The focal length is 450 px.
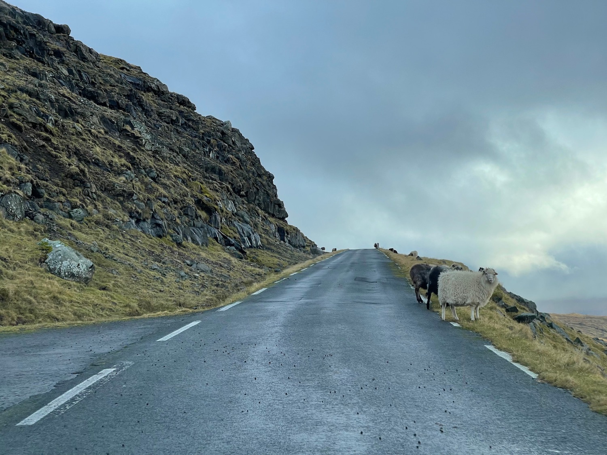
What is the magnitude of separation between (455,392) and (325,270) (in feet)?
89.6

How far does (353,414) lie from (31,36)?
52965mm

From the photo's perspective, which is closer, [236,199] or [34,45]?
[34,45]

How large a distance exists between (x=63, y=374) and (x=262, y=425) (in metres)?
3.74

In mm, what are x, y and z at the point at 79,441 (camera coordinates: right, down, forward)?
(-2002, 1921, 4012)

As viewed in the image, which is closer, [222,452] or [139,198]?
[222,452]

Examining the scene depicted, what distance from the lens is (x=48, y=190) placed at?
2356 cm

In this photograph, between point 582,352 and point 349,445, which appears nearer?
point 349,445

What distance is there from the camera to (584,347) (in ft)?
64.9

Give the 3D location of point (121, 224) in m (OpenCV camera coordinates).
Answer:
(-10.74, -0.19, 26.39)

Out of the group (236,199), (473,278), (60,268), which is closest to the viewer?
(473,278)

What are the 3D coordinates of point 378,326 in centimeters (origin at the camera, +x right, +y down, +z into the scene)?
(179, 235, 1066)

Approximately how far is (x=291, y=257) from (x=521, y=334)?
1800 inches

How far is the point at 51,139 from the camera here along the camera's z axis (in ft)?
95.0

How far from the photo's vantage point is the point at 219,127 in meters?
79.2

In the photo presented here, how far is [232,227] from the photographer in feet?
159

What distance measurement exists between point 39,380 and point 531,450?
6.02 m

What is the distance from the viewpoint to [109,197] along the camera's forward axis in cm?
2883

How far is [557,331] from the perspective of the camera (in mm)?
20141

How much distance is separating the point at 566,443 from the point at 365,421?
1.79 metres

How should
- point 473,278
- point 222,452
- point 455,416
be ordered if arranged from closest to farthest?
point 222,452 < point 455,416 < point 473,278

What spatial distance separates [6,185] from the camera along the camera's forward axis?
20.0 meters

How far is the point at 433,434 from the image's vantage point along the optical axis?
13.5ft
